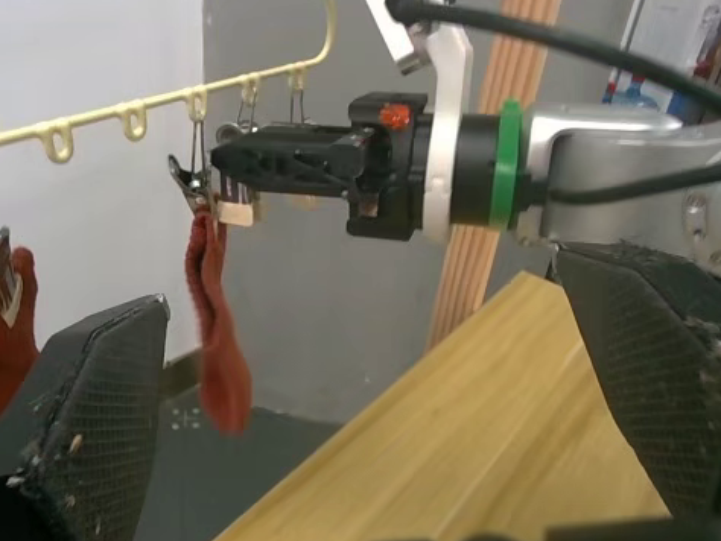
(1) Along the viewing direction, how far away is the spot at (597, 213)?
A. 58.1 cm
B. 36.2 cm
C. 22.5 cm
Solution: C.
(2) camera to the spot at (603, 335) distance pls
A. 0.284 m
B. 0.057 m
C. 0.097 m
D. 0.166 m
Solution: C.
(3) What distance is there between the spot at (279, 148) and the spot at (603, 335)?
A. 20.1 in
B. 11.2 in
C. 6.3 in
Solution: C.
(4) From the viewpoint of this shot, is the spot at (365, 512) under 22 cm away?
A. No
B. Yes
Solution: A.
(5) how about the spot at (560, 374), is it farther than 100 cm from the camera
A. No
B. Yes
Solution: A.
